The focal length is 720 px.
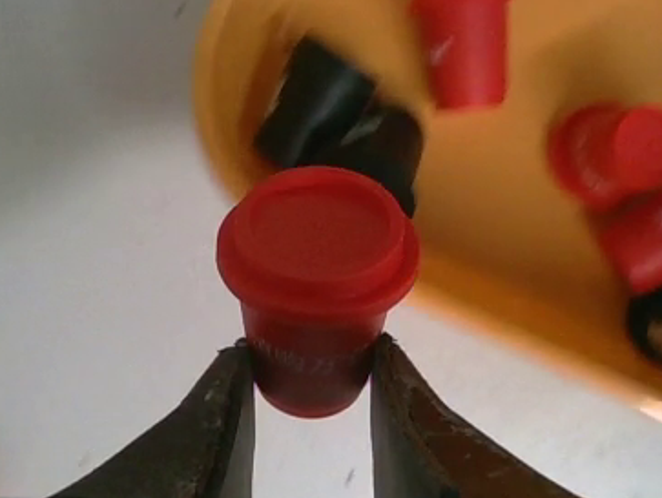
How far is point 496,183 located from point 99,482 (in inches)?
8.29

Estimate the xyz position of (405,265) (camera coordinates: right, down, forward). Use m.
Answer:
(0.013, 0.003, 0.125)

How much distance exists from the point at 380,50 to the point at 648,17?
0.10 m

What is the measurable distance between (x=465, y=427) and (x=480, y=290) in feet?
0.53

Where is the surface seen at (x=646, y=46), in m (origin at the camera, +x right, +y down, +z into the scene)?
(0.114, -0.074, 0.269)

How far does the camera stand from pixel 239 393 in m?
0.12

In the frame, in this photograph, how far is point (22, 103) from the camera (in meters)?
0.26

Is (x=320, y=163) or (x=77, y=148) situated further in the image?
(x=77, y=148)

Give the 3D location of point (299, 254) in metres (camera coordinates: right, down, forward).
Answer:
(-0.005, 0.001, 0.122)

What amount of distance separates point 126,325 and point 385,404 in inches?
6.62

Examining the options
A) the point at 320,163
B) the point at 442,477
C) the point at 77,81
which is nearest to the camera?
the point at 442,477

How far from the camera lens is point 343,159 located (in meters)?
0.22

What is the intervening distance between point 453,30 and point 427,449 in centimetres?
17.4

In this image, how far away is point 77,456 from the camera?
26.4 centimetres

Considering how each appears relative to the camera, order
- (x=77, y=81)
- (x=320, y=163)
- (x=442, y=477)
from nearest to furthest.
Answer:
1. (x=442, y=477)
2. (x=320, y=163)
3. (x=77, y=81)

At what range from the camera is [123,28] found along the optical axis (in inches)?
10.08

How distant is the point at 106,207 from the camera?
0.851 ft

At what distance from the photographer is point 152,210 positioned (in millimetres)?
261

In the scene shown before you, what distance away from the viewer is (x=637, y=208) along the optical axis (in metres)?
0.26

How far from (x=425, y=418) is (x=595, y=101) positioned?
7.81 inches

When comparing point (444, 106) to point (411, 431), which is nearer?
point (411, 431)

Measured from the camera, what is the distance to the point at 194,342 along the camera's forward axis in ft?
0.87
